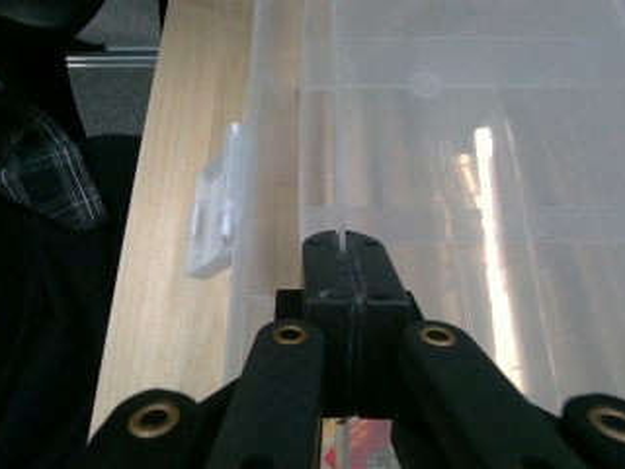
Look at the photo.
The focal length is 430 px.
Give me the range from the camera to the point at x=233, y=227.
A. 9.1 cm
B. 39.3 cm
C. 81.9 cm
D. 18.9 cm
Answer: D
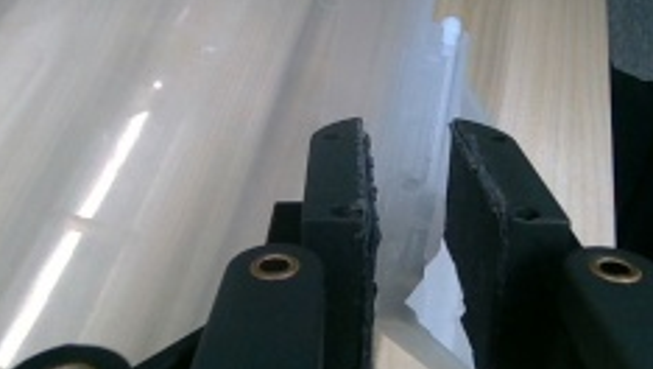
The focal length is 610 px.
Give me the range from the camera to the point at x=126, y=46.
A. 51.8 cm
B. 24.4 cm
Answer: B
